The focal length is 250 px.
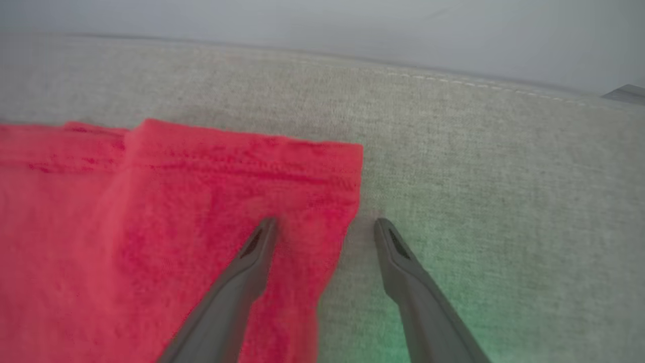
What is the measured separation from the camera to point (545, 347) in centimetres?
10.5

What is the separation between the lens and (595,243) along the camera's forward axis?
11.6cm

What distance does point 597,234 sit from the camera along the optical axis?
117 millimetres

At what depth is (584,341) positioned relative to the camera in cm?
10.5

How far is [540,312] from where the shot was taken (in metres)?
0.107
